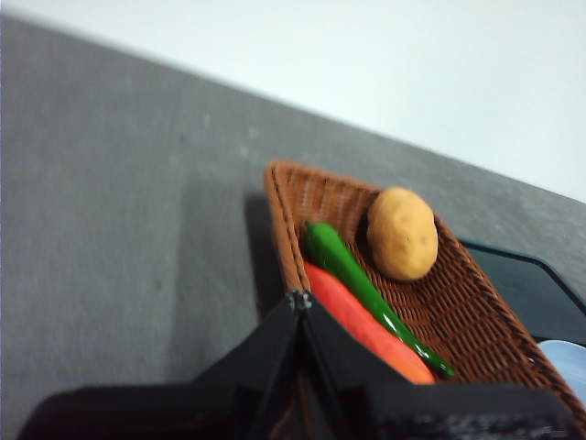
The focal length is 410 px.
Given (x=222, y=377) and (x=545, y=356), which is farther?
(x=545, y=356)

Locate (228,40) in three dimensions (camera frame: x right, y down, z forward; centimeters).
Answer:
(-11.8, -29.6, 68.7)

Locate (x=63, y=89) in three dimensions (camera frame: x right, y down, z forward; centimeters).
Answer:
(-26.6, -14.8, 47.1)

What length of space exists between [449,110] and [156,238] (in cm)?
71.0

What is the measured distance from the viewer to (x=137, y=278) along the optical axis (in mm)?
292

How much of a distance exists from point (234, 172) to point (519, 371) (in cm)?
33.1

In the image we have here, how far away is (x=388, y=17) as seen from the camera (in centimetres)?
71.5

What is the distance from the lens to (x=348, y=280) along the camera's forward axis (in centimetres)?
33.1

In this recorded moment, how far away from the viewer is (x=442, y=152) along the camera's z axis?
910 mm

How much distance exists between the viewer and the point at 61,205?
1.046 ft

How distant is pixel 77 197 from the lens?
0.334 meters

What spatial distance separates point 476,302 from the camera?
1.152 ft

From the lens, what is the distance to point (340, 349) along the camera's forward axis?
9.2cm

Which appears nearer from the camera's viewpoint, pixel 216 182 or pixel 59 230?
pixel 59 230

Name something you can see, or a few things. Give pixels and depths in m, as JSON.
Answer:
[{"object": "wicker basket", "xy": [458, 313], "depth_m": 0.357}, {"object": "carrot", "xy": [366, 324], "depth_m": 0.281}]

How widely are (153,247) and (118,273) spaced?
40 millimetres

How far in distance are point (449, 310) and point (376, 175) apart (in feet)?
1.058

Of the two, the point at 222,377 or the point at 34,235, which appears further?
the point at 34,235
